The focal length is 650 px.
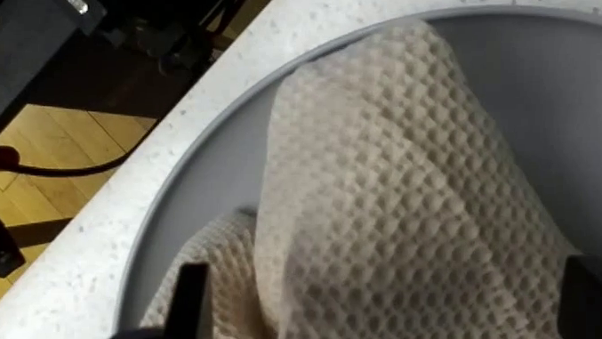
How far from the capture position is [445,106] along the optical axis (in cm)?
18.4

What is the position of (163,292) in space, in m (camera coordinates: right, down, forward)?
(-0.051, 0.045, 0.235)

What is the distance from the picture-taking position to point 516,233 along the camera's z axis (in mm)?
191

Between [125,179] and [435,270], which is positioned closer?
[435,270]

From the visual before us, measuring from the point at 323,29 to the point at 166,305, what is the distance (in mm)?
122

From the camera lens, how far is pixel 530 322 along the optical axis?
191 millimetres

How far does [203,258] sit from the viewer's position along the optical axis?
225 mm

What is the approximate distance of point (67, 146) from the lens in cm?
116.3

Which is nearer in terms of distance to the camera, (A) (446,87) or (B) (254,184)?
(A) (446,87)

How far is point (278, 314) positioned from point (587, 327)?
0.267 ft

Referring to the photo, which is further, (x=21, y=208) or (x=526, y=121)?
(x=21, y=208)

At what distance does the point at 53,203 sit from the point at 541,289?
1.077 m

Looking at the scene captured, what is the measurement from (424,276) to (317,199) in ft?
0.120

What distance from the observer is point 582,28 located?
22.9cm

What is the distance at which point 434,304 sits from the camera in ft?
0.604

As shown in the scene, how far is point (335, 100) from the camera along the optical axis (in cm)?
18.9

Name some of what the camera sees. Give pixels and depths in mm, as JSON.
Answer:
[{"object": "cloth", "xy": [401, 254], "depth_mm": 178}]

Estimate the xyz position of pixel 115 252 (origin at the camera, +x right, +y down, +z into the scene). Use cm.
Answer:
(-7.9, 3.5, 27.0)
